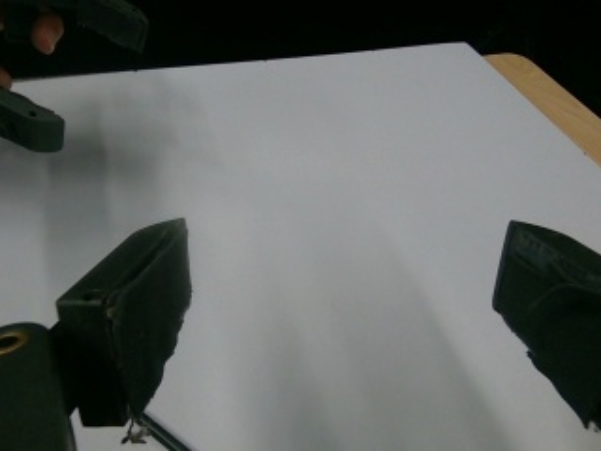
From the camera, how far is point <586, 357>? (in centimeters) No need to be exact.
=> 7 cm.
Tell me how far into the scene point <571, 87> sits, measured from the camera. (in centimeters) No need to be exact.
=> 132 cm.
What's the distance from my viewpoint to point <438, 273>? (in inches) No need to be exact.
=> 11 in.
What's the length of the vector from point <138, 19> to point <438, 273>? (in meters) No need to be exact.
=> 0.25 m.
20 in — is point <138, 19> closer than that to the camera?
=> Yes.
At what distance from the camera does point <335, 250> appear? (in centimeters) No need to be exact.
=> 28 cm.
